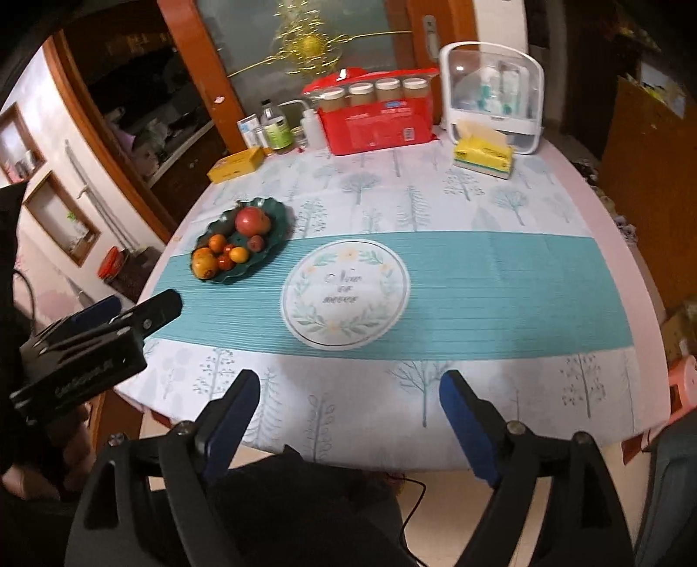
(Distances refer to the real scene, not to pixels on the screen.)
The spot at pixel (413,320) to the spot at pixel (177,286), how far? About 506 mm, straight-line.
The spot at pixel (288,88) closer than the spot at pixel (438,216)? No
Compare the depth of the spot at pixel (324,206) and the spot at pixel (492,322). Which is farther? The spot at pixel (324,206) is the more distant one.
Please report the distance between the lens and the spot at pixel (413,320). About 356 mm.
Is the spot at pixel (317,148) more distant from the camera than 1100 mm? No
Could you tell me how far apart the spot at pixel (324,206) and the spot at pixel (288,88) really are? I'd say 526 mm.
